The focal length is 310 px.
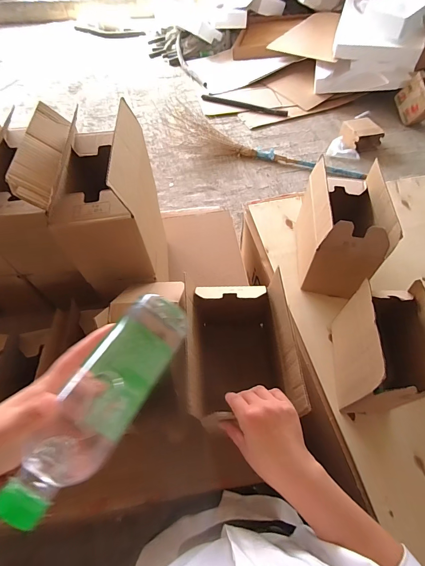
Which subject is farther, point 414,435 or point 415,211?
point 415,211

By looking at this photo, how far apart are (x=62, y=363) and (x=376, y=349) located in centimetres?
44.9

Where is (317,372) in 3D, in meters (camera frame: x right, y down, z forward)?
(0.221, 0.188, 0.657)

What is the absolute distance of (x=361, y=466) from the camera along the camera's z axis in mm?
555

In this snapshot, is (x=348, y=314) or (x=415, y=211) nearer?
(x=348, y=314)

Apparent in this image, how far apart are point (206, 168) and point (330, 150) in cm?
103.4

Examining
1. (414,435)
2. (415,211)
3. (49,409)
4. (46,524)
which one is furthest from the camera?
(415,211)

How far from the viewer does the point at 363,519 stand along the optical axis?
334 mm

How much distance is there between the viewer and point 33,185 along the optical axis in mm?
483

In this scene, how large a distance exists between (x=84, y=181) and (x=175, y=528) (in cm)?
58.8

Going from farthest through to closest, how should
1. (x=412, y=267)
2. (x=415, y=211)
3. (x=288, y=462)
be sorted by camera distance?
(x=415, y=211)
(x=412, y=267)
(x=288, y=462)

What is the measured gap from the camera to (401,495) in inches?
20.92

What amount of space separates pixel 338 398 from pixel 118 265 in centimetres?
49.1

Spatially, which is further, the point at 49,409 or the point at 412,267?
the point at 412,267

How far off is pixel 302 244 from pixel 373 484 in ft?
1.762

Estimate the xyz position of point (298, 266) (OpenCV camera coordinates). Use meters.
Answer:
(0.222, -0.042, 0.800)

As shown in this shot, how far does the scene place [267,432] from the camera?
353 millimetres

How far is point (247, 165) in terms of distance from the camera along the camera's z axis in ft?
8.006

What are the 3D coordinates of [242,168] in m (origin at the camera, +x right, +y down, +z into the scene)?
(0.233, -0.890, 2.425)

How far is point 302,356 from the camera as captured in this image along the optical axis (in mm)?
682

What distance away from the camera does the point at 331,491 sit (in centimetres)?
33.7

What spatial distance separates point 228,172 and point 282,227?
166.3cm

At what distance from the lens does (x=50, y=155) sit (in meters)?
0.525
